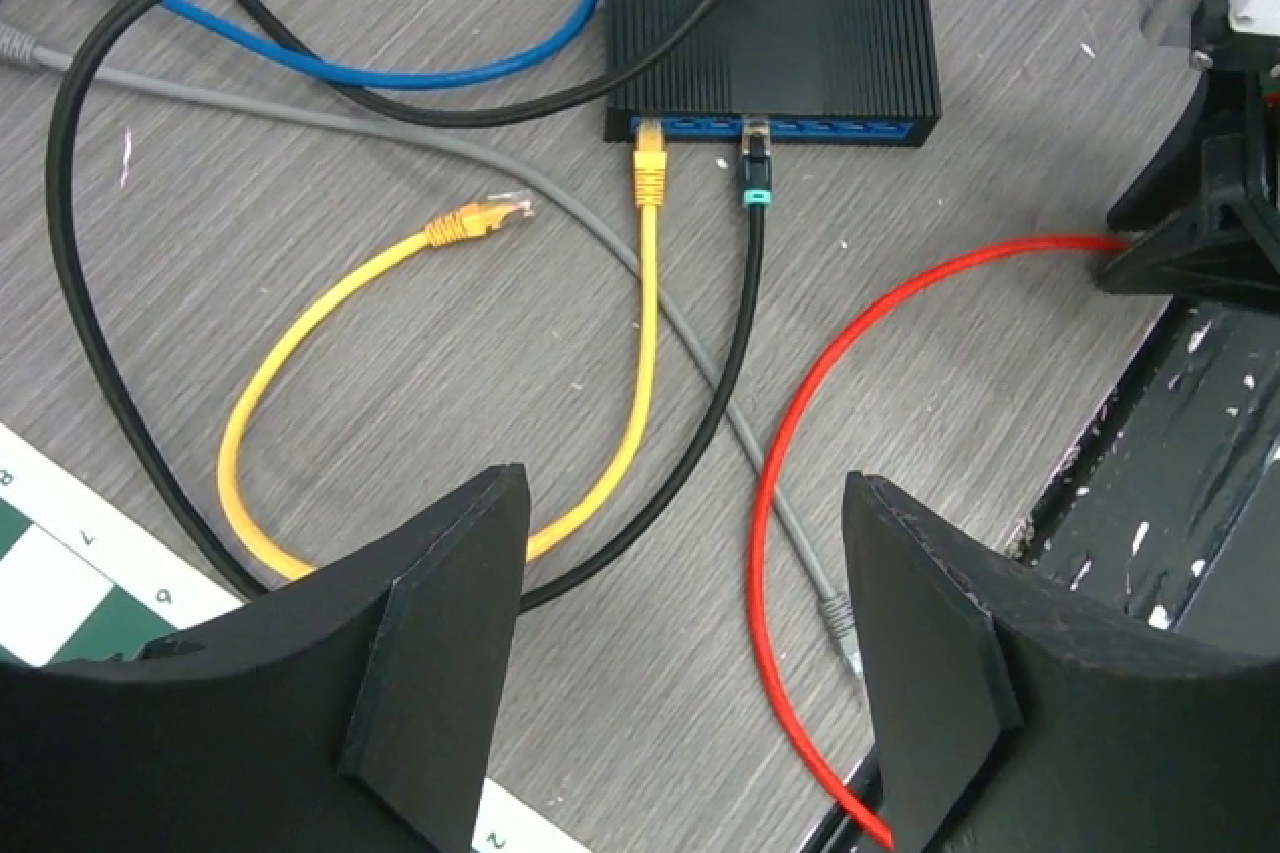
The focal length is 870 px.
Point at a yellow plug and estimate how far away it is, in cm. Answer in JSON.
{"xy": [652, 148], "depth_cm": 35.2}
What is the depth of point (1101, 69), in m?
0.41
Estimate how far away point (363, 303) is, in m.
0.34
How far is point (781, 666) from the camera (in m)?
0.33
